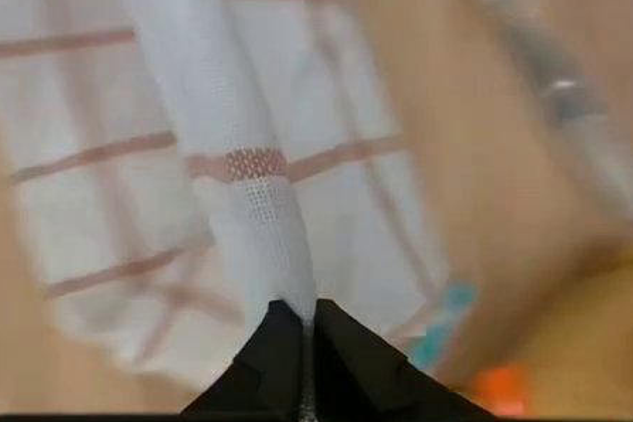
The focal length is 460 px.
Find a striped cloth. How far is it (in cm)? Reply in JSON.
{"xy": [196, 206], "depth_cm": 24.4}
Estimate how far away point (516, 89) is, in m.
0.227
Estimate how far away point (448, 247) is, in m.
0.233
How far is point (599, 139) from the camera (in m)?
0.225
